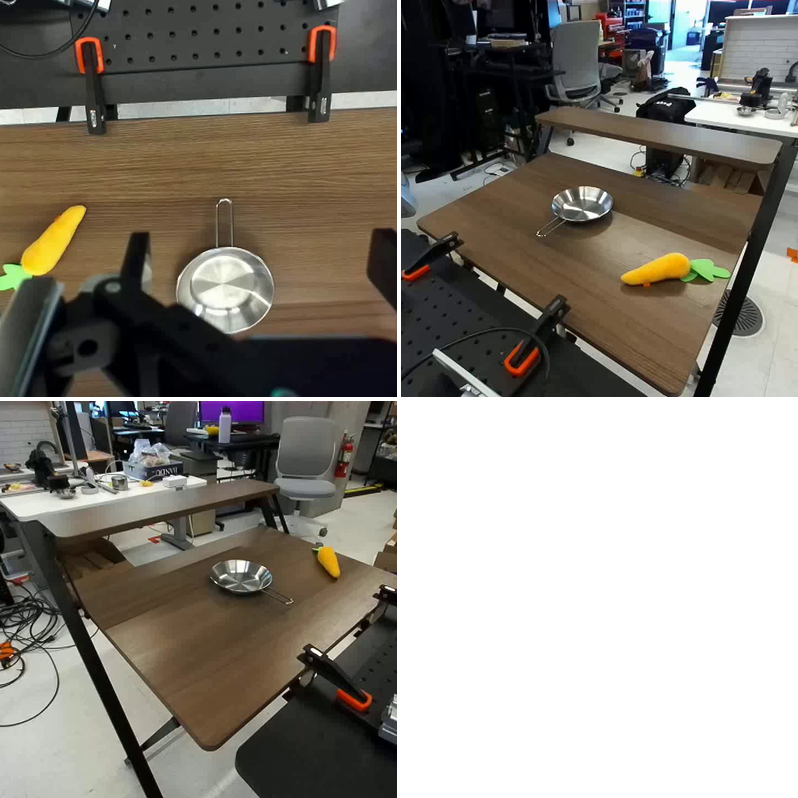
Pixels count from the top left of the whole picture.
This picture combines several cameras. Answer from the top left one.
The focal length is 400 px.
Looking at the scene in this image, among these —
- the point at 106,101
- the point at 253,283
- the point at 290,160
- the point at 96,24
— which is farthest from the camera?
the point at 253,283

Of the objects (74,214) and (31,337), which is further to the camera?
(74,214)

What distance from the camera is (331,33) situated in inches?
17.35

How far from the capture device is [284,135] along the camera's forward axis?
1.705 ft

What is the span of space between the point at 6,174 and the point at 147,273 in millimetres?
458

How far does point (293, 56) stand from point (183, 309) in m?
0.423

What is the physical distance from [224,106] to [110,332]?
89.7 cm

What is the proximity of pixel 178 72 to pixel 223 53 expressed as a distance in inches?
2.21

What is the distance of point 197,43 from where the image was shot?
17.96 inches

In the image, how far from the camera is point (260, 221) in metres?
0.559

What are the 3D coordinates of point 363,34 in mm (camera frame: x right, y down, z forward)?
(192, -192, 477)

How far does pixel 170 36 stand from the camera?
46.0 cm

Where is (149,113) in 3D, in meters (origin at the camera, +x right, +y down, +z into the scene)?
(-0.092, -0.160, 0.757)

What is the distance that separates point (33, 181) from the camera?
0.529 m

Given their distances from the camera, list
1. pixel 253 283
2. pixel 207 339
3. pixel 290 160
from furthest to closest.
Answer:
1. pixel 253 283
2. pixel 290 160
3. pixel 207 339

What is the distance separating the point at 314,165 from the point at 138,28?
0.912 ft

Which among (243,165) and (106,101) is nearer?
(106,101)

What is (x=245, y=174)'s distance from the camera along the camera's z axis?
1.759 ft

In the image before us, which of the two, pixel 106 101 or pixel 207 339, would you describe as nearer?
pixel 207 339

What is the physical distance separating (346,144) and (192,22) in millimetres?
247

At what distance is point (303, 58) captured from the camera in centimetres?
46.0

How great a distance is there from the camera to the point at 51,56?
18.63 inches

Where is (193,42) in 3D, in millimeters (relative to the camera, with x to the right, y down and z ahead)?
(-5, -175, 456)
